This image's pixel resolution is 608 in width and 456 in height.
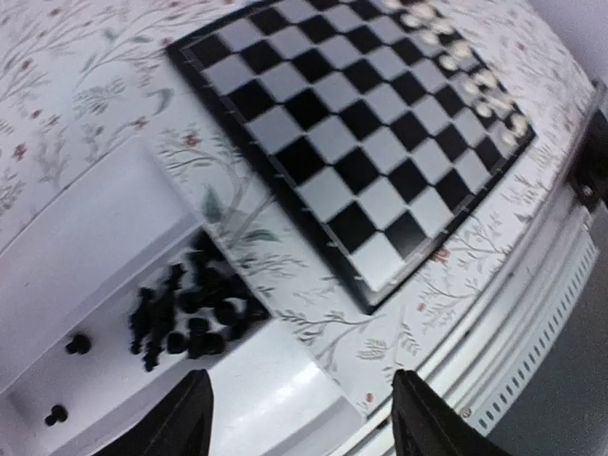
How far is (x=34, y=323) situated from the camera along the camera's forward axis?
0.650 feet

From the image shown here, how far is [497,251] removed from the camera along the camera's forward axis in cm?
27.6

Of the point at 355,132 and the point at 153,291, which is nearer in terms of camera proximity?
the point at 153,291

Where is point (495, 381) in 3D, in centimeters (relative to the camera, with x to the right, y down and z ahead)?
(19.1, 15.6, 25.4)

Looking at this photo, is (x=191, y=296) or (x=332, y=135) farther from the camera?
(x=332, y=135)

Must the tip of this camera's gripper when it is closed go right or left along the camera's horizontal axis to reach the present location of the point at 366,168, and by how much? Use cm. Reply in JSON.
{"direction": "right", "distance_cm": 5.0}

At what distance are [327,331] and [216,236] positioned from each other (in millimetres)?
111

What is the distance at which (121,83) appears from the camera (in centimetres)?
24.0

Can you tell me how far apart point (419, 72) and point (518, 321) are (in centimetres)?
26.6

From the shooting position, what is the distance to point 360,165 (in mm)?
245

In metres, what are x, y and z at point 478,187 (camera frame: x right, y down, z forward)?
(0.160, -0.032, 0.263)

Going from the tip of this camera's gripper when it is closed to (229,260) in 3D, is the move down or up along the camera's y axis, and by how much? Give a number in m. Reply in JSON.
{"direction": "up", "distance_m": 0.024}

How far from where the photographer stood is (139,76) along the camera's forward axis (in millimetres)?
244

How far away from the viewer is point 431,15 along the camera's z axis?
28.3 centimetres

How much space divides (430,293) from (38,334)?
0.337 meters

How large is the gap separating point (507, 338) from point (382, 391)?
143mm

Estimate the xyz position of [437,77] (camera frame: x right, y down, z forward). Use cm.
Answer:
(13.2, -14.1, 27.3)

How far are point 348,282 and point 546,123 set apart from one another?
340 millimetres

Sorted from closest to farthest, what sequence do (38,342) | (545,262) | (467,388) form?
(38,342)
(467,388)
(545,262)

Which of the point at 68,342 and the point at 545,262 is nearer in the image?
the point at 68,342

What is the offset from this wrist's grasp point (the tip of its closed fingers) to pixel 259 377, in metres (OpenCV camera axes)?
(-0.032, 0.065, 0.132)

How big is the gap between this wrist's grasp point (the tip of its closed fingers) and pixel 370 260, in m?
0.154

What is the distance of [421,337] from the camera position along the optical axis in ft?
0.825

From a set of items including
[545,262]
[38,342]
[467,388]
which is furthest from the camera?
[545,262]

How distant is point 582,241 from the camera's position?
0.301 meters

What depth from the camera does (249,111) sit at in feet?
0.779

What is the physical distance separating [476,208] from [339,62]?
0.580ft
